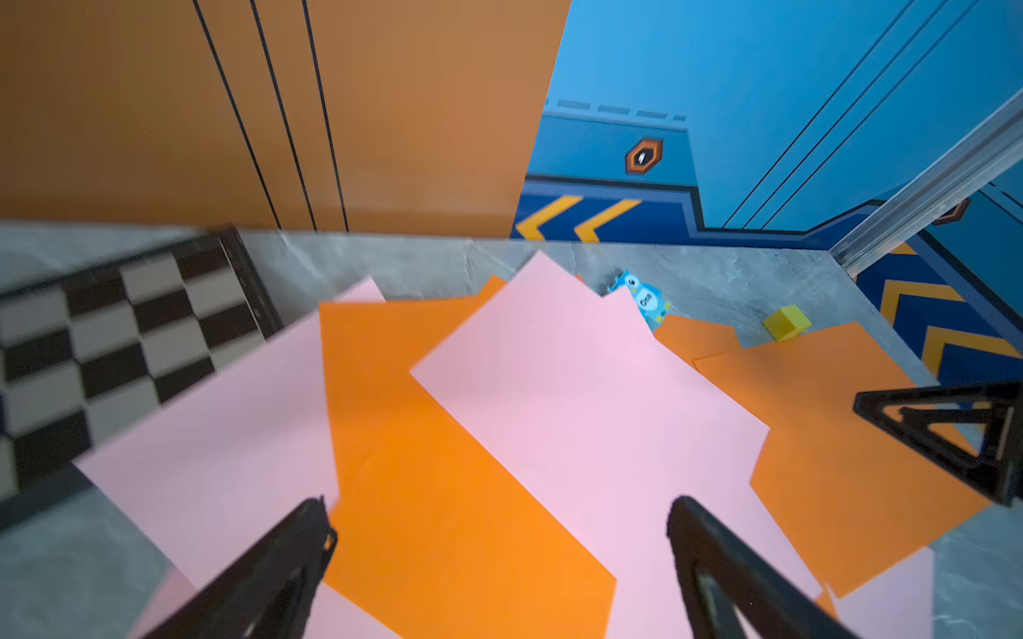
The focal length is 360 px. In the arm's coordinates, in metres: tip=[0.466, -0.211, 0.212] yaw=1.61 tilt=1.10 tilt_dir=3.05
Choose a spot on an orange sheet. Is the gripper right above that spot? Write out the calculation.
Orange sheet: at (861, 502)
Where the gripper would land: (430, 558)
Gap right in the picture ≈ 0.406 m
Gap up in the picture ≈ 0.045 m
Picture right, in the arm's axes = (cos(yaw), sin(yaw)) = (cos(1.61), sin(1.61)) = (-0.039, 0.999)
Picture up, in the arm's axes = (-sin(yaw), cos(yaw)) = (-0.999, -0.039)
Move = gap right × picture right + gap up × picture up = 0.406 × (-0.039, 0.999) + 0.045 × (-0.999, -0.039) = (-0.061, 0.404) m
Goal = tip + move = (0.466, -0.211) + (-0.061, 0.404) = (0.405, 0.193) m
Distance to move = √((-0.061)² + 0.404²) = 0.409 m
Lined up (within 0.02 m)? 0.409 ≥ 0.02, so no
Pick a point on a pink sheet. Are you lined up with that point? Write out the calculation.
Pink sheet: at (598, 418)
Where the gripper would land: (430, 558)
Gap right in the picture ≈ 0.146 m
Gap up in the picture ≈ 0.106 m
Picture right, in the arm's axes = (cos(yaw), sin(yaw)) = (cos(1.61), sin(1.61)) = (-0.039, 0.999)
Picture up, in the arm's axes = (-sin(yaw), cos(yaw)) = (-0.999, -0.039)
Move = gap right × picture right + gap up × picture up = 0.146 × (-0.039, 0.999) + 0.106 × (-0.999, -0.039) = (-0.112, 0.142) m
Goal = tip + move = (0.466, -0.211) + (-0.112, 0.142) = (0.354, -0.069) m
Distance to move = √((-0.112)² + 0.142²) = 0.181 m
Lined up (within 0.02 m)? 0.181 ≥ 0.02, so no
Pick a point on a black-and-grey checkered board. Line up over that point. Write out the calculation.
Black-and-grey checkered board: at (112, 336)
Where the gripper would land: (430, 558)
Gap right in the picture ≈ -0.245 m
Gap up in the picture ≈ 0.125 m
Picture right, in the arm's axes = (cos(yaw), sin(yaw)) = (cos(1.61), sin(1.61)) = (-0.039, 0.999)
Picture up, in the arm's axes = (-sin(yaw), cos(yaw)) = (-0.999, -0.039)
Move = gap right × picture right + gap up × picture up = -0.245 × (-0.039, 0.999) + 0.125 × (-0.999, -0.039) = (-0.115, -0.250) m
Goal = tip + move = (0.466, -0.211) + (-0.115, -0.250) = (0.351, -0.461) m
Distance to move = √((-0.115)² + (-0.250)²) = 0.275 m
Lined up already (within 0.02 m)? 0.275 ≥ 0.02, so no
